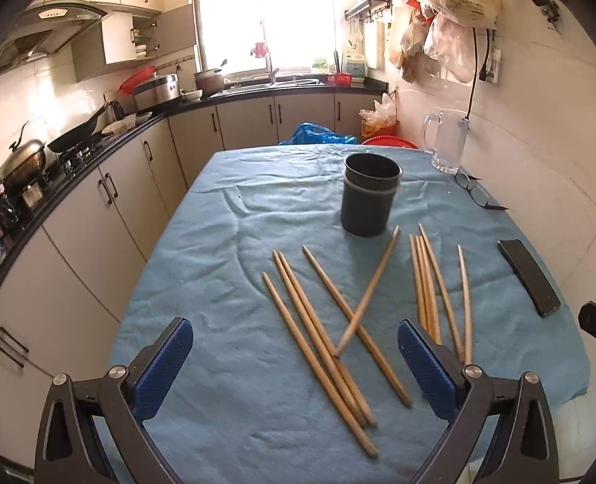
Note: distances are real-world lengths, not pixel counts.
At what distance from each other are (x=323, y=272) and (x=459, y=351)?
0.625 ft

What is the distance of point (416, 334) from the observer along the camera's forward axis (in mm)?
90

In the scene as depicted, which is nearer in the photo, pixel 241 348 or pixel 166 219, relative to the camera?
pixel 241 348

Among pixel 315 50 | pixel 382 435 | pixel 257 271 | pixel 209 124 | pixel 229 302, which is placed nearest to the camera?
pixel 382 435

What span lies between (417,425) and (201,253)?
340 millimetres

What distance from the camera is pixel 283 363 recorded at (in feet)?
0.70

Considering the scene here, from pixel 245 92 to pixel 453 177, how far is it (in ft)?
4.32

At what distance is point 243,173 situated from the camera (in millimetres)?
513

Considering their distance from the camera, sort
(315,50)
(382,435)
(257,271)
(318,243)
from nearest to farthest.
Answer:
1. (382,435)
2. (257,271)
3. (318,243)
4. (315,50)

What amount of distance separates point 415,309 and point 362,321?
0.224 ft

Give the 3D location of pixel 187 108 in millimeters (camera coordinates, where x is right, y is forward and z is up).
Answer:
(-704, 1271, 865)

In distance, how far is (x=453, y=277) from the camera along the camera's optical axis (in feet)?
0.92

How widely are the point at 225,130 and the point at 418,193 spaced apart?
135.1 centimetres

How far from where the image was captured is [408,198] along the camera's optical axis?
0.42m

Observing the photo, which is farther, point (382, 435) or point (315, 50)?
point (315, 50)

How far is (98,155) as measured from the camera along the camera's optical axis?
0.74 m

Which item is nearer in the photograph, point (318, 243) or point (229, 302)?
point (229, 302)

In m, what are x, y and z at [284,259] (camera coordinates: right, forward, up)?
(-0.017, 0.314, -0.022)

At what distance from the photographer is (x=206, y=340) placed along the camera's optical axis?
232 mm

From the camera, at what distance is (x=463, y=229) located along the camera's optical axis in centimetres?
35.6

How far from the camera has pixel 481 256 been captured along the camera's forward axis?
0.30 meters

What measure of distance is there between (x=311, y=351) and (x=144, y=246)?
123.1cm

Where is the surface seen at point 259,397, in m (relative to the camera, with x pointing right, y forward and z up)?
(-0.035, 0.186, -0.142)
